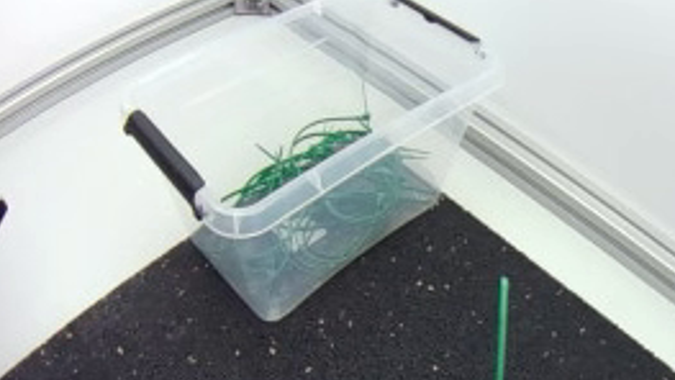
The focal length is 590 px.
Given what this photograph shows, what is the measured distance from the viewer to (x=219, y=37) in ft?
2.780

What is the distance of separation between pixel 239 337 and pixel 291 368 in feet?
0.183

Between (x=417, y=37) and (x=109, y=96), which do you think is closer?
(x=417, y=37)

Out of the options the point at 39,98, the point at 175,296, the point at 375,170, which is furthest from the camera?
the point at 39,98

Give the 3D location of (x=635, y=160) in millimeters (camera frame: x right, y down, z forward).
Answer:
(304, -35, 546)

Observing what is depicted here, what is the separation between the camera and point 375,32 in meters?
0.590

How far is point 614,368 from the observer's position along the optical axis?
467 mm

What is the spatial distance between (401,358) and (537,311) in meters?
0.139

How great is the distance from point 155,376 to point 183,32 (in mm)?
543

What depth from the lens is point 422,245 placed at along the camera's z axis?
22.33 inches

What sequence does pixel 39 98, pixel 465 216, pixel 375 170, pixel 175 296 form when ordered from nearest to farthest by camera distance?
1. pixel 375 170
2. pixel 175 296
3. pixel 465 216
4. pixel 39 98

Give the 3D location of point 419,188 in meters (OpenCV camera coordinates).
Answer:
(0.077, -0.001, 0.549)

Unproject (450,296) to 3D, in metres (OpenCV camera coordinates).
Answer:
(0.103, 0.098, 0.526)

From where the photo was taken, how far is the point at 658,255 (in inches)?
20.85

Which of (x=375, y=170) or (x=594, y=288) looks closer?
(x=375, y=170)

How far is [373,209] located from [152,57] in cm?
48.1

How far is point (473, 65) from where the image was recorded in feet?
1.664

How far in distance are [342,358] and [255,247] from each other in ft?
0.465

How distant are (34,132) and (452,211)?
0.561 metres

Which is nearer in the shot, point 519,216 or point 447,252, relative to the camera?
point 447,252

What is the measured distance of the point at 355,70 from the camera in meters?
0.622

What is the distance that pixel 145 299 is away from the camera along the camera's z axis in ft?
1.731

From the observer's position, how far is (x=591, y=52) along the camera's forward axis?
0.533 m
